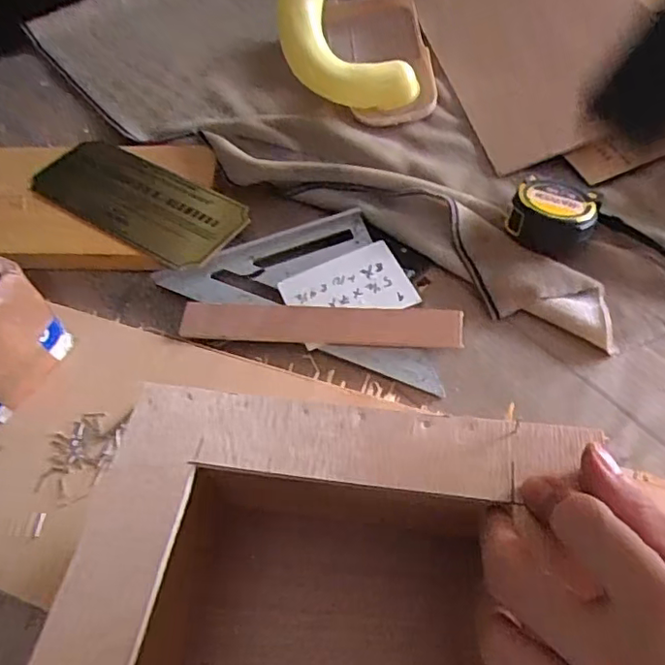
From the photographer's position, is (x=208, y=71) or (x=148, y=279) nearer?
(x=148, y=279)

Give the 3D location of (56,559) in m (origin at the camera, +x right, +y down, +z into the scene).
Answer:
(-0.170, 0.140, 0.376)

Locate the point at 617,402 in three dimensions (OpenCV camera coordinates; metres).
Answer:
(0.192, 0.047, 0.399)

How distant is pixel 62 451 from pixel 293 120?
0.37m

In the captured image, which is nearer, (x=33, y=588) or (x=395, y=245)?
(x=33, y=588)

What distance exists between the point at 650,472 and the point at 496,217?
0.755 ft

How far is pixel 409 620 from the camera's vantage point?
0.33 meters

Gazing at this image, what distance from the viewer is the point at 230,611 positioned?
13.11 inches

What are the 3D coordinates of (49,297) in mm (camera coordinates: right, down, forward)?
(-237, -30, 509)

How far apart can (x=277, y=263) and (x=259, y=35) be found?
42.6cm

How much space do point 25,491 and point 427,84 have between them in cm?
52.3

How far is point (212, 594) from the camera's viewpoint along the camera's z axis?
1.102 ft

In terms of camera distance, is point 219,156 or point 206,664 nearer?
point 206,664

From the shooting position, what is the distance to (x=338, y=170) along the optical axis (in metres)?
0.52

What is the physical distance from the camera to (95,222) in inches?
21.13

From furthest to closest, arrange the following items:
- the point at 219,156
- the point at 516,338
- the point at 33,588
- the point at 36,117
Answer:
the point at 36,117 → the point at 219,156 → the point at 516,338 → the point at 33,588

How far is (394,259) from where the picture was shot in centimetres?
47.7

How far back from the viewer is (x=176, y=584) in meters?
0.34

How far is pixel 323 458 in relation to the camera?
0.864 ft

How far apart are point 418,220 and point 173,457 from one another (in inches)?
12.15

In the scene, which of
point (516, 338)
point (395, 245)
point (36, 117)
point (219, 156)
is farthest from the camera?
point (36, 117)

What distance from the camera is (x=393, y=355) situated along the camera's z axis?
1.430ft

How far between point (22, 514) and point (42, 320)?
0.14 meters
